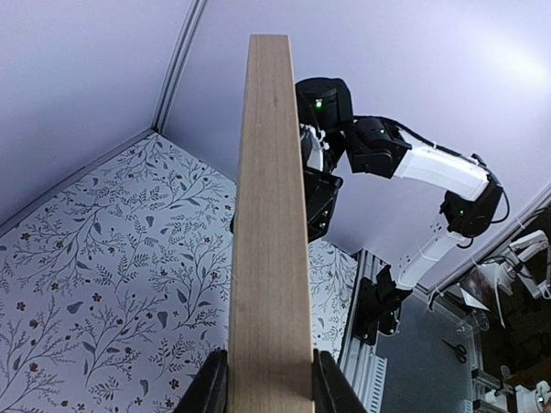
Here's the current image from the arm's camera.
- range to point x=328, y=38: 0.646 metres.
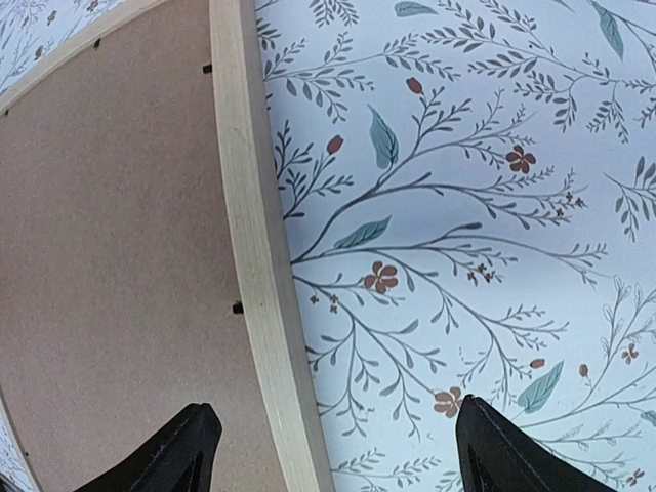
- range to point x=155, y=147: 0.166 metres.
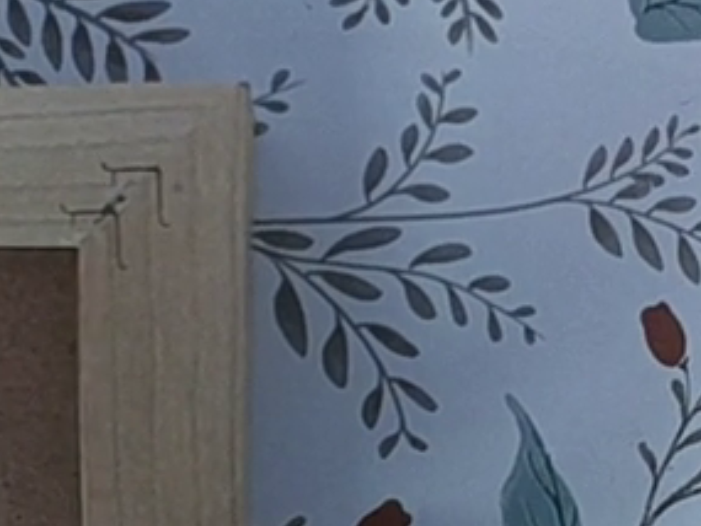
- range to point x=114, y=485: 0.086 metres.
